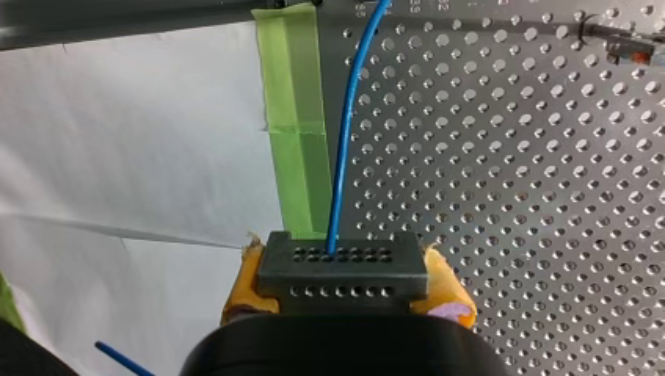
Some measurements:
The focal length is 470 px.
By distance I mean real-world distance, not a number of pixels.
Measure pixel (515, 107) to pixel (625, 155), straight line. 8.7 cm.
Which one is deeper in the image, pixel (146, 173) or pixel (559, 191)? Pixel (146, 173).
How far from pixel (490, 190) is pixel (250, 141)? 20.5 cm.
